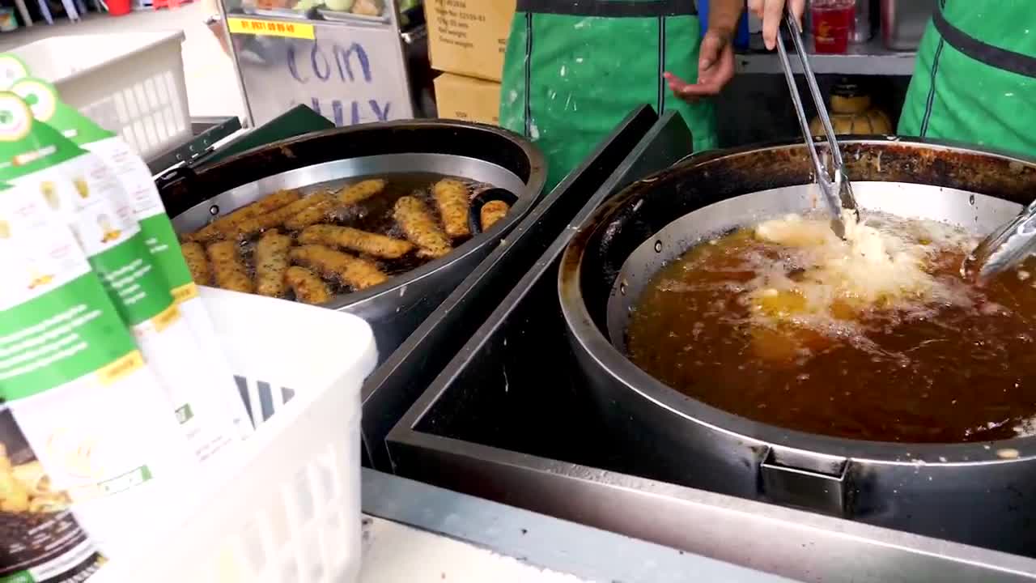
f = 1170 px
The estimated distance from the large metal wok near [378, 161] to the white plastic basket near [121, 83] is 0.42 meters.
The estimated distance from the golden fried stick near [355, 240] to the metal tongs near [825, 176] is 0.67 meters.
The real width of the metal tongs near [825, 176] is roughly 0.04 meters.
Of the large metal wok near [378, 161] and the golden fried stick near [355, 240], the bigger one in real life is the large metal wok.
